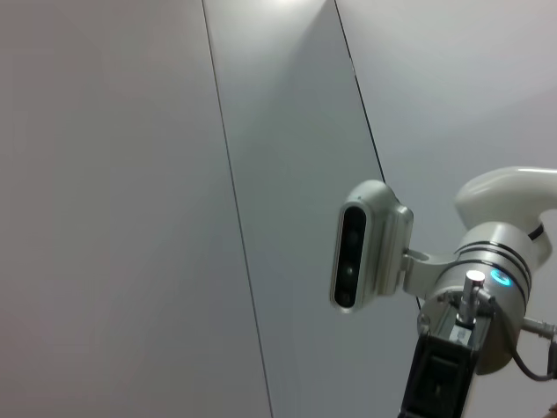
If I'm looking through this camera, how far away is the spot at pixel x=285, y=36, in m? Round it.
0.94 metres
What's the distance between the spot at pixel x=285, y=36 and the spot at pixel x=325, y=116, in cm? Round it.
16 centimetres
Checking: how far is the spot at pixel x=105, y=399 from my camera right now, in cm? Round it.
48 centimetres
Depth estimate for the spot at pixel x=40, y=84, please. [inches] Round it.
22 inches
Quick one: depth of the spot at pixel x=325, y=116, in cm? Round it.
93 centimetres
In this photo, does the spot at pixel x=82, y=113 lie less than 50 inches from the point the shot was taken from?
yes
